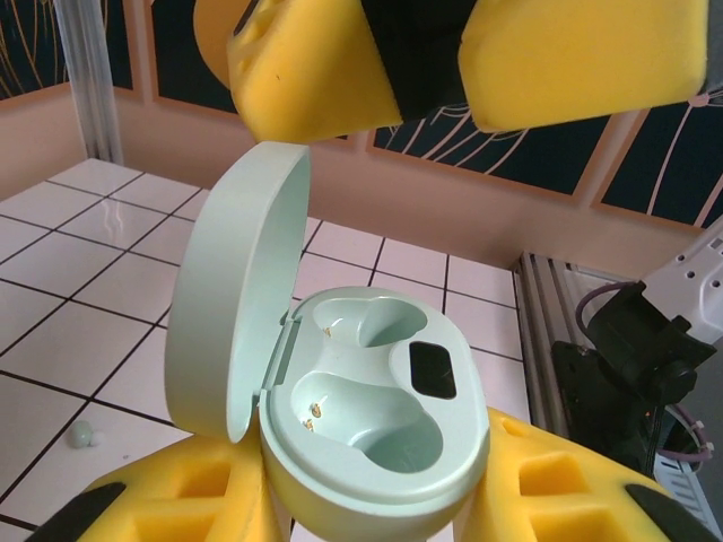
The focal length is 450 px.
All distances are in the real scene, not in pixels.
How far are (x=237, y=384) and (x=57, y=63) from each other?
0.781 metres

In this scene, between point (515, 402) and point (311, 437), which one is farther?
point (515, 402)

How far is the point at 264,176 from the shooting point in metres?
0.064

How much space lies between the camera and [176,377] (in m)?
0.058

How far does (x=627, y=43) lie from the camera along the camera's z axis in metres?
0.065

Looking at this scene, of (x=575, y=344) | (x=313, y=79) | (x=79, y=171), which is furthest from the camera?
(x=79, y=171)

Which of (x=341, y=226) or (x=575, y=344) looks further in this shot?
(x=341, y=226)

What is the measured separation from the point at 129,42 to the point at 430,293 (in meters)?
0.581

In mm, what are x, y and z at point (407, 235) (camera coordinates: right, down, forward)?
(80, -64, 750)

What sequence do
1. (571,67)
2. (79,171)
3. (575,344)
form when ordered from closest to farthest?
(571,67) → (575,344) → (79,171)

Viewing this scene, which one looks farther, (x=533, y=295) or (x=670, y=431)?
(x=533, y=295)

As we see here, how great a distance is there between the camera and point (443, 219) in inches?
28.51

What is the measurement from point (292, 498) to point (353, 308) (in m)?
0.045

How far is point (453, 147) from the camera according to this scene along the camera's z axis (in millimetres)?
660

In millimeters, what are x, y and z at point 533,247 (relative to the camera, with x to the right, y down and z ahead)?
(283, -42, 722)

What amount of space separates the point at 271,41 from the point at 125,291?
46.1 centimetres

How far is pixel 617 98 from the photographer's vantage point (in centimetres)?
6.9

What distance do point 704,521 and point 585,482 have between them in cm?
47.1

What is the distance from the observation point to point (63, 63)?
0.656 m

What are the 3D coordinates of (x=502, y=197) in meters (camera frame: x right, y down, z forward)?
(0.220, -0.118, 0.687)

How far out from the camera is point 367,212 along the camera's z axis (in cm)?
74.2

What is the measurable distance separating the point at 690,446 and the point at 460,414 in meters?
0.521

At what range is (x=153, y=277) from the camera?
0.523 meters
